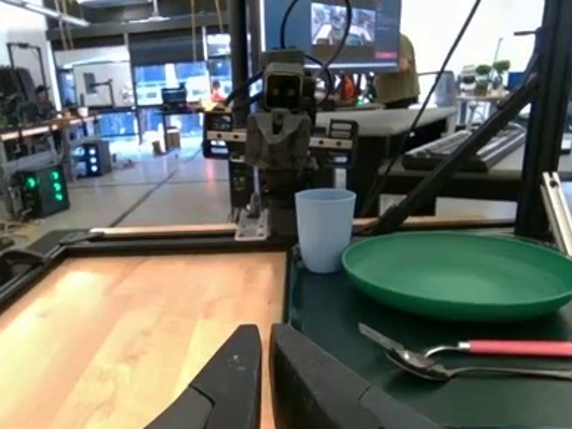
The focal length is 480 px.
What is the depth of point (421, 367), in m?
0.416
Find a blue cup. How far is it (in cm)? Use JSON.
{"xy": [322, 204], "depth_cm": 62.4}
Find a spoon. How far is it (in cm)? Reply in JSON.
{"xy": [408, 360], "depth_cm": 42.4}
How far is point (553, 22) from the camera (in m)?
0.603
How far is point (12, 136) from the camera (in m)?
4.468
